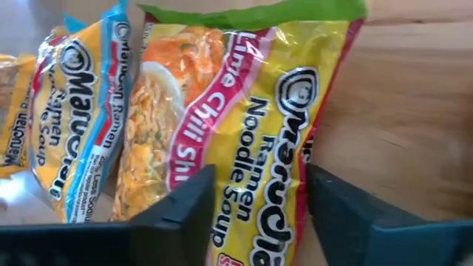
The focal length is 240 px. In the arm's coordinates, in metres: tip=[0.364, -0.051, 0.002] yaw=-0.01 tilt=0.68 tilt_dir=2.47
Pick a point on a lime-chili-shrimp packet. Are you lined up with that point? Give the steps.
Lime-chili-shrimp packet: pixel (239, 67)
Going straight down, the gripper lands at: (264, 174)
Offset right in the picture ~ -0.002 m
Offset up in the picture ~ 0.045 m
Picture right, in the arm's axes = (cos(yaw), sin(yaw)) = (cos(-0.01), sin(-0.01)) = (1.000, -0.010)
Picture up, in the arm's axes = (-sin(yaw), cos(yaw)) = (0.010, 1.000)
Move = offset right * picture right + offset up * picture up = -0.002 * (1.000, -0.010) + 0.045 * (0.010, 1.000) = (-0.002, 0.045) m
New position = tip + move = (0.364, -0.051) + (-0.002, 0.045) = (0.362, -0.006) m
Distance to move = sqrt((-0.002)**2 + 0.045**2) = 0.045 m
Lined up (within 0.02 m)? 0.045 >= 0.02, so no
